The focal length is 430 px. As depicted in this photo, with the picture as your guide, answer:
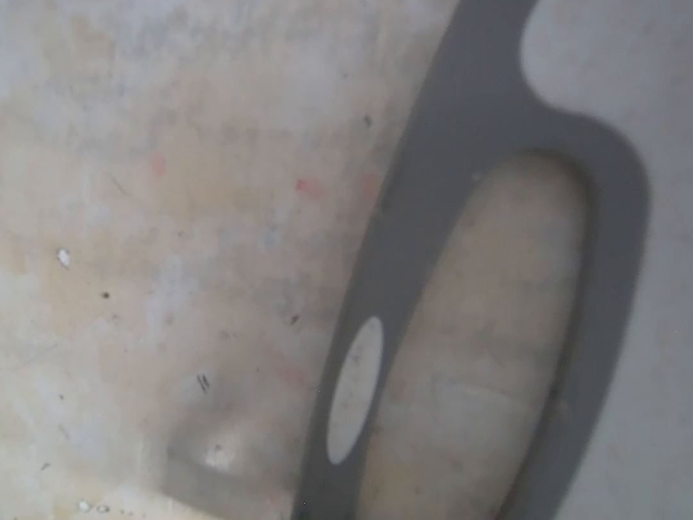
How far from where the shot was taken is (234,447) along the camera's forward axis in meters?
0.096

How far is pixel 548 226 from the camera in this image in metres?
0.085

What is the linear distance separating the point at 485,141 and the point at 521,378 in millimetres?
41

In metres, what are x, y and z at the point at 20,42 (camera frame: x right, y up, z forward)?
(-0.075, 0.048, 0.087)

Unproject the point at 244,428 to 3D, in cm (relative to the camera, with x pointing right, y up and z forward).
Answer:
(-2.3, -3.6, 9.5)

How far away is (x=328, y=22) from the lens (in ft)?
0.275

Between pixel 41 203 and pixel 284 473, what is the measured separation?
3.30 inches

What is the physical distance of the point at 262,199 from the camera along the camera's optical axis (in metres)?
0.088

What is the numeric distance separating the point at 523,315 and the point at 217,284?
5.9cm

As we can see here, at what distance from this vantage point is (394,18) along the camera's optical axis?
0.083 meters

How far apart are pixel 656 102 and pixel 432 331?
0.047 m

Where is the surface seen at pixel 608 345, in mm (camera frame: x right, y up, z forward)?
(43, -14, 87)

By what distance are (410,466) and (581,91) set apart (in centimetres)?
7.0

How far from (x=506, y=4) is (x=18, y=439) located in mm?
145

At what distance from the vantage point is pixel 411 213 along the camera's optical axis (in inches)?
3.37

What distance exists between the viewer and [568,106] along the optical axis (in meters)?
0.083

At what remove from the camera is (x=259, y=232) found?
89mm

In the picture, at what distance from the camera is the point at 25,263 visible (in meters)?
0.093
